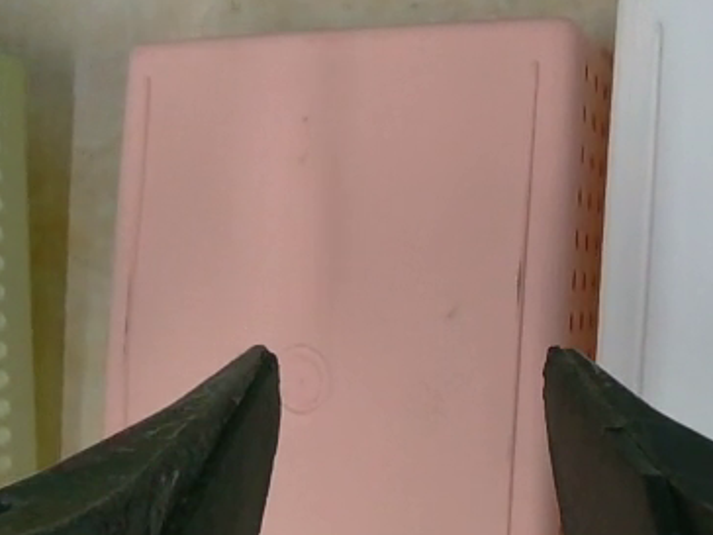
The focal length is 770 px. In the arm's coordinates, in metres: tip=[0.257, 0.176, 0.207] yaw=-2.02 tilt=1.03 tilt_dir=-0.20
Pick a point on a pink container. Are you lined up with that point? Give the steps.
Pink container: at (367, 202)
Where the gripper would land if lowered vertically: (549, 352)
Gap right in the image ≈ -0.065 m
Gap up in the image ≈ 0.053 m
Image right, in the arm's axes = (cos(yaw), sin(yaw)) = (cos(-2.02), sin(-2.02)) = (-0.434, -0.901)
Image up, in the arm's axes = (-sin(yaw), cos(yaw)) = (0.901, -0.434)
Move = gap right · image right + gap up · image up = -0.065 · (-0.434, -0.901) + 0.053 · (0.901, -0.434) = (0.076, 0.036) m
Goal = tip + move = (0.257, 0.176) + (0.076, 0.036) = (0.333, 0.212) m
Length of the move = √(0.076² + 0.036²) = 0.084 m
Lined up (within 0.02 m)? 0.084 ≥ 0.02, so no
